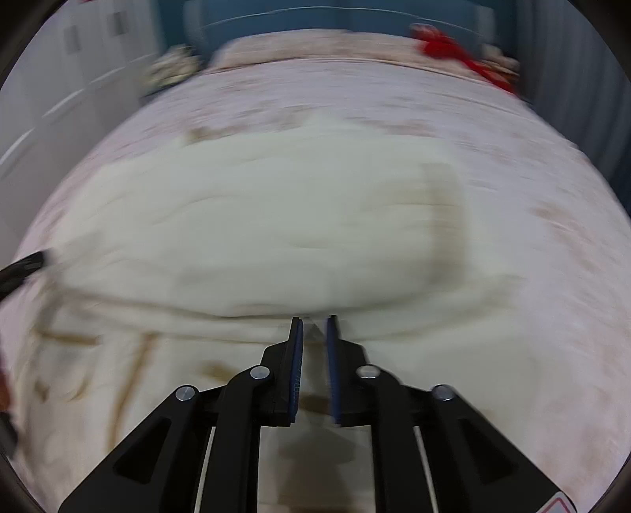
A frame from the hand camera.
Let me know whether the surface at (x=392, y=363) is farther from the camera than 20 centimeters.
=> Nope
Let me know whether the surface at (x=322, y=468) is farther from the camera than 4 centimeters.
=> Yep
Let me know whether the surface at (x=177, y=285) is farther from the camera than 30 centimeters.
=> Nope
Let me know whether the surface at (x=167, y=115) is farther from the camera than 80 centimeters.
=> Nope
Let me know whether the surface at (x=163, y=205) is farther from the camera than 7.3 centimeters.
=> Yep
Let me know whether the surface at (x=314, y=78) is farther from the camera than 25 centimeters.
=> Yep
